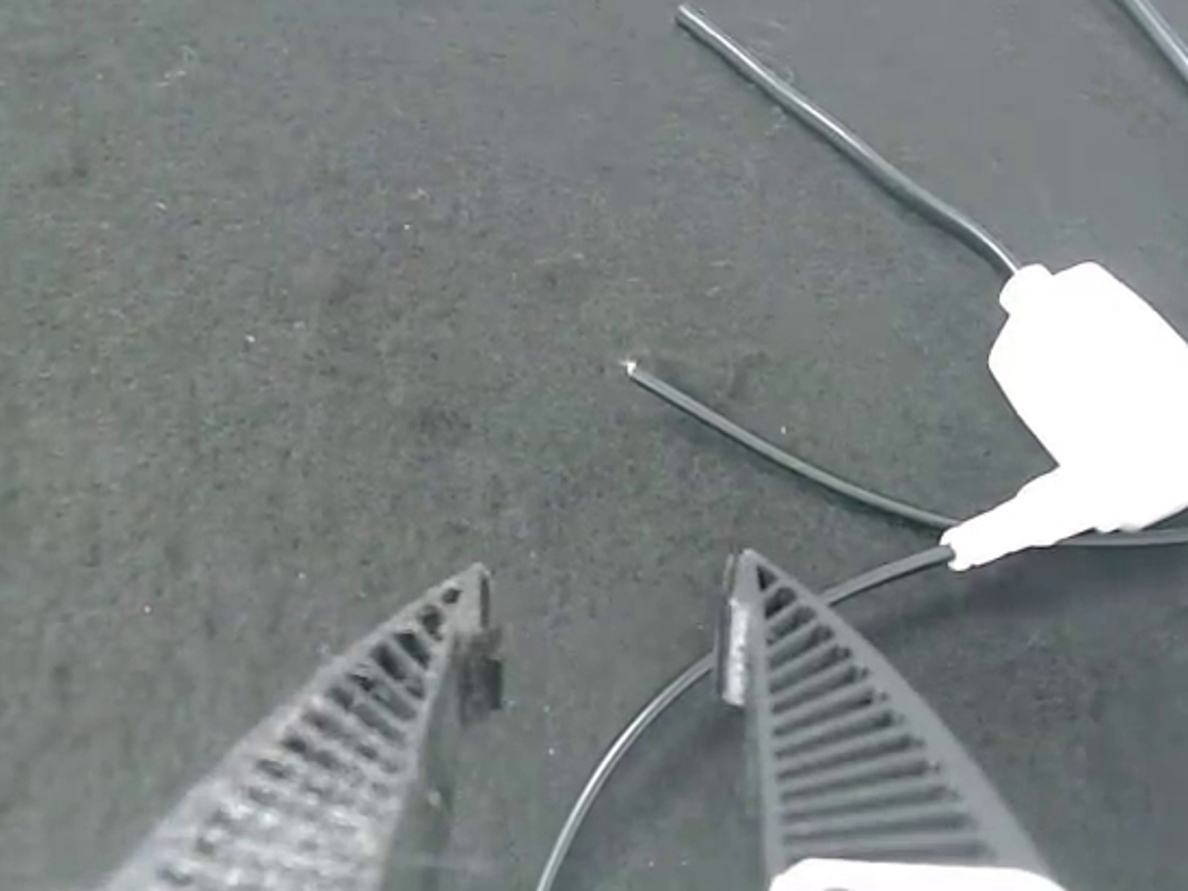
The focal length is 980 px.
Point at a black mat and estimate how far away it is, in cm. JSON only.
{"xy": [234, 225], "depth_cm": 24.8}
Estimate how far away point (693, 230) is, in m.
0.239
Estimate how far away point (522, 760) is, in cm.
18.1
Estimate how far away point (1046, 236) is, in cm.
23.3
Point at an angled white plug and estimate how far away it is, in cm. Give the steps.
Location: (1111, 388)
Endpoints: (1055, 273), (1115, 530)
Apparent size = √((1115 - 1055)² + (530 - 273)²) = 264 px
Actual size ≈ 5.5 cm
Distance = focal length · actual size / apparent size = 980 · 5.5 / 264 = 20.4 cm
